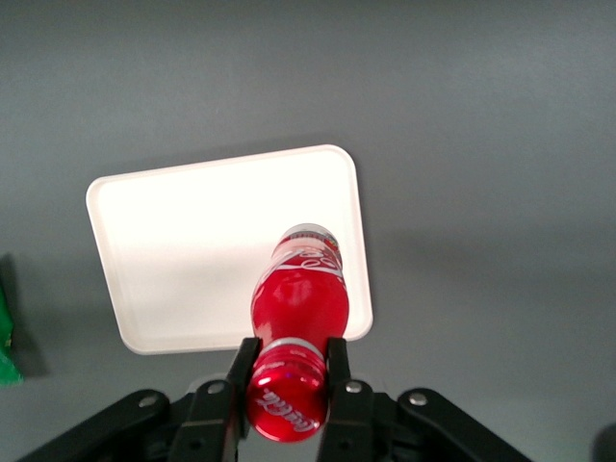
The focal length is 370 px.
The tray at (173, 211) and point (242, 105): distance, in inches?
6.8 inches
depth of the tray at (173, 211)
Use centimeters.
It's 51.4 centimeters away.
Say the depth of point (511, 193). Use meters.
I'd say 0.471 meters.
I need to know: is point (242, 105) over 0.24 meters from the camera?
yes
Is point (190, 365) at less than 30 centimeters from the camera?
no
